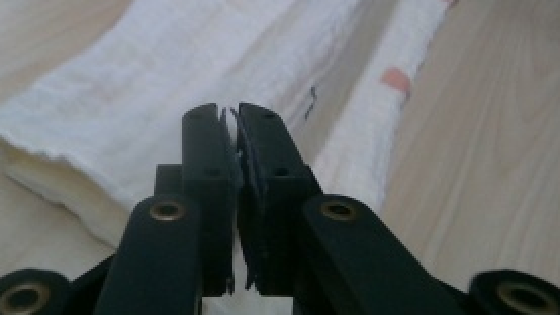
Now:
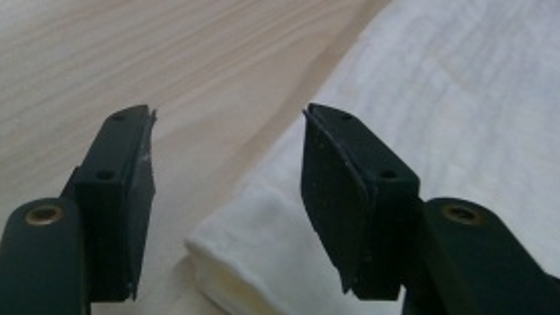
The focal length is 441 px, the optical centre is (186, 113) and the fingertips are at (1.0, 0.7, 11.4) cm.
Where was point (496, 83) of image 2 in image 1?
[270, 2]
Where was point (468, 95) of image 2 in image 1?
[239, 12]
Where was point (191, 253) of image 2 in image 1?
out of view
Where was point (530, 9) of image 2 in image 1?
out of view
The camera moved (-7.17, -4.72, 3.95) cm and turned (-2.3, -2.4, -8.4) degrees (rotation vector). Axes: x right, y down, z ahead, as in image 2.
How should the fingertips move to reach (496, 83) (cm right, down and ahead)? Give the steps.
Match in image 1: (270, 2)
Lens distortion: small
With the camera's turn undone = (270, 2) rotated by (2.3, 2.4, 8.4) degrees = (307, -3)
Shift in x = 307 − 496 = -189 px
Pixels from centre = 307 − 186 = 121 px
Depth = (focal length × move right − pixels from centre × move ahead) ÷ shift = (441 × (-7.17) − 121 × 3.95) ÷ (-189) = (-3161.97 − 477.95) ÷ (-189) = -3639.92 ÷ (-189) = 19.3 cm
Right of the camera = (x − centre x) × depth ÷ focal length = (496 − 186) × 19.3 ÷ 441 = 13.6 cm
Down from the camera = (y − centre y) × depth ÷ focal length = (83 − 113) × 19.3 ÷ 441 = -1.3 cm
From the fingertips = (right, down, depth) − fingertips = (13.6, -1.3, 19.3) − (1.0, 0.7, 11.4) = (12.6, -2.0, 7.9) cm
Between the fingers? no
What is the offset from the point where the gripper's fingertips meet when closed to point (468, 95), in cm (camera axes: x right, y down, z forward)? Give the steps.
Match in image 1: (239, 12)
Lens distortion: small
With the camera's turn undone = (239, 12) rotated by (2.3, 2.4, 8.4) degrees = (274, 3)
Shift in x = 274 − 468 = -194 px
Pixels from centre = 274 − 186 = 88 px
Depth = (focal length × move right − pixels from centre × move ahead) ÷ shift = (441 × (-7.17) − 88 × 3.95) ÷ (-194) = (-3161.97 − 347.6) ÷ (-194) = -3509.57 ÷ (-194) = 18.1 cm
Right of the camera = (x − centre x) × depth ÷ focal length = (468 − 186) × 18.1 ÷ 441 = 11.6 cm
Down from the camera = (y − centre y) × depth ÷ focal length = (95 − 113) × 18.1 ÷ 441 = -0.7 cm
From the fingertips = (right, down, depth) − fingertips = (11.6, -0.7, 18.1) − (1.0, 0.7, 11.4) = (10.6, -1.4, 6.7) cm
Between the fingers? no
